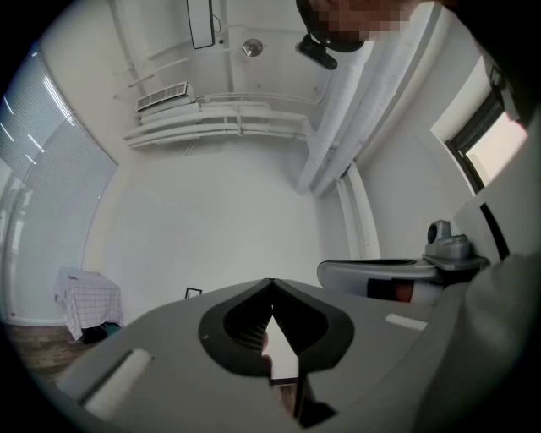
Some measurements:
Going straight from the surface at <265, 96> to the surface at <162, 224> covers 202 cm.
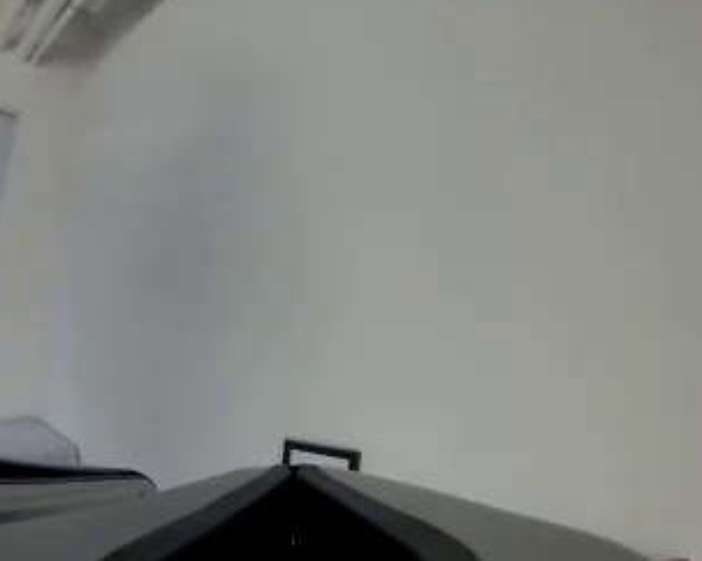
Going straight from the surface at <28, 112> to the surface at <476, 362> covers 237 cm.
